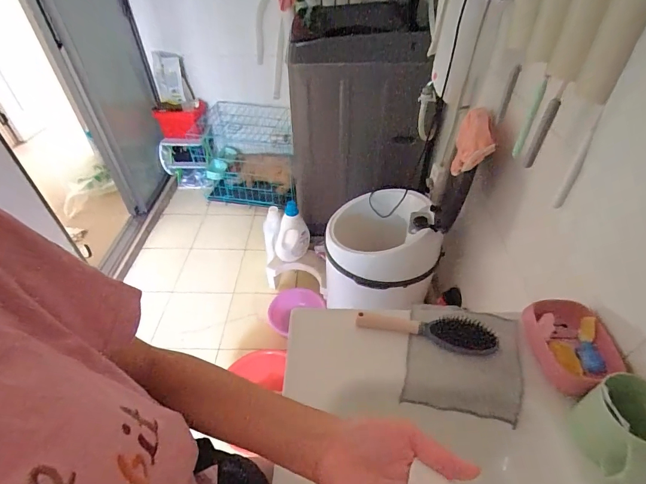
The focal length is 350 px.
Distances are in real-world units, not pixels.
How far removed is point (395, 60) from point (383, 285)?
850mm

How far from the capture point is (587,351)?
1.808ft

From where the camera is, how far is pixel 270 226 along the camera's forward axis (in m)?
1.617

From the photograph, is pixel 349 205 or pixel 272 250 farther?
pixel 272 250

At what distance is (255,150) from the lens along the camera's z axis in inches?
89.21

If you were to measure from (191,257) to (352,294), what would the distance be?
3.727 ft

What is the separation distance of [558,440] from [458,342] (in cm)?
17.5

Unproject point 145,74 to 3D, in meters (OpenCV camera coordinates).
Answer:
(-0.906, -0.858, 1.812)

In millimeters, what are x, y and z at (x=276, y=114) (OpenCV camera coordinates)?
(-258, -712, 1976)

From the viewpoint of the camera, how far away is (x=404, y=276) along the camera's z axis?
43.16 inches

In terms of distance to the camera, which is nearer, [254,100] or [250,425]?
[250,425]

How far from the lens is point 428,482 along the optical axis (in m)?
0.269

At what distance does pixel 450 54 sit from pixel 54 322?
2.983 feet

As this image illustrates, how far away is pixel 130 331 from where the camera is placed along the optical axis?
31.0 cm

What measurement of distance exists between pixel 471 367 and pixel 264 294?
123.3 cm

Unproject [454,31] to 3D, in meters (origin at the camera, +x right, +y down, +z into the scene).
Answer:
(0.301, -0.483, 0.814)

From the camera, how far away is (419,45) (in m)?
1.238

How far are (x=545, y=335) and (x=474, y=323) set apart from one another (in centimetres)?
11.0

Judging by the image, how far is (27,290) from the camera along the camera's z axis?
0.224 meters

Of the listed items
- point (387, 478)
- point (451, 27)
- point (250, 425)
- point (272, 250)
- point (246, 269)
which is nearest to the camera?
point (387, 478)

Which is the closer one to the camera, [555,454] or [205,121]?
[555,454]

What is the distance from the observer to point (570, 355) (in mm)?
537

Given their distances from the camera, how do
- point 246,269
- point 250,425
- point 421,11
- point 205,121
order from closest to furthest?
point 250,425 → point 421,11 → point 246,269 → point 205,121
